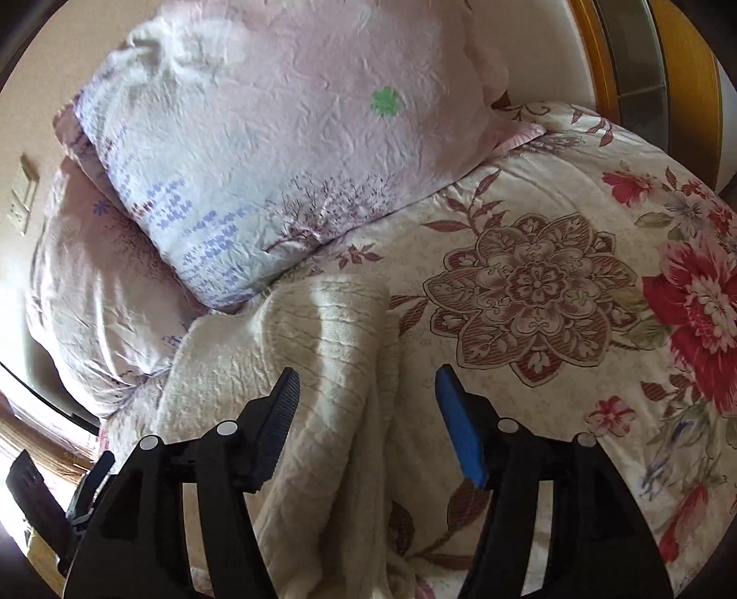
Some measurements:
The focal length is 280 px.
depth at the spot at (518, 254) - 17.5 centimetres
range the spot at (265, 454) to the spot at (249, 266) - 23.3 centimetres
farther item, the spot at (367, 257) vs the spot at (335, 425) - the spot at (367, 257)
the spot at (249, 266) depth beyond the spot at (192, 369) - 7.3 centimetres
